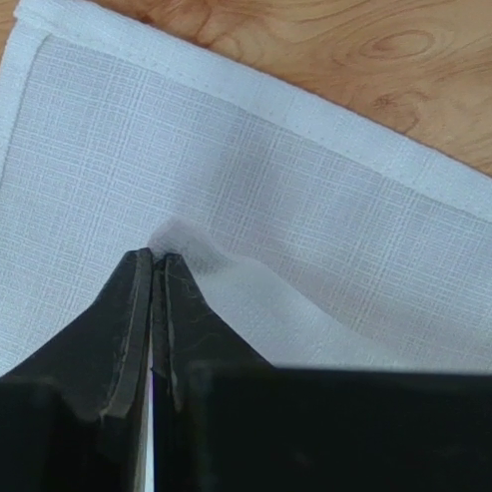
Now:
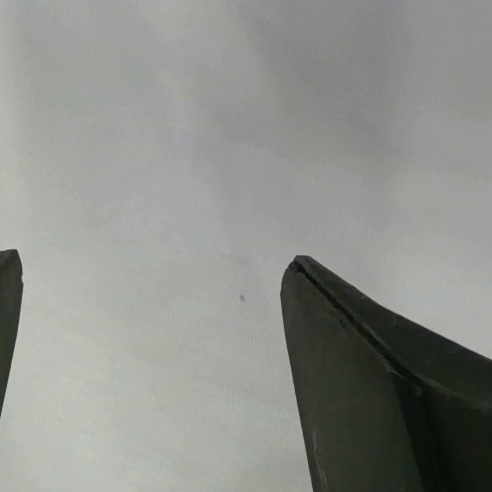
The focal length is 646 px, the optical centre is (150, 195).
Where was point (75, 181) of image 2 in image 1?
out of view
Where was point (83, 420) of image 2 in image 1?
out of view
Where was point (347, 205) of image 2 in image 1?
out of view
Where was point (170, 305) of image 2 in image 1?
out of view
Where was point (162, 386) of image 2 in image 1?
out of view
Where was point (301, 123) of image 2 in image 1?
out of view
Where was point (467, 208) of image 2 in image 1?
out of view
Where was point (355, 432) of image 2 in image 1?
on the gripper
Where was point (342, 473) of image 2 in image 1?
on the gripper
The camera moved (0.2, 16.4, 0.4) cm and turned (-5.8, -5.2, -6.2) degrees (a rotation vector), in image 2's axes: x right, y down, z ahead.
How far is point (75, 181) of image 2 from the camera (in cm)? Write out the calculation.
In image 1: out of view, so can't triangulate
Depth ~ 23.1 cm
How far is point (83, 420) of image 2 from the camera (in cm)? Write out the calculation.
In image 1: out of view, so can't triangulate
Depth ~ 25.8 cm
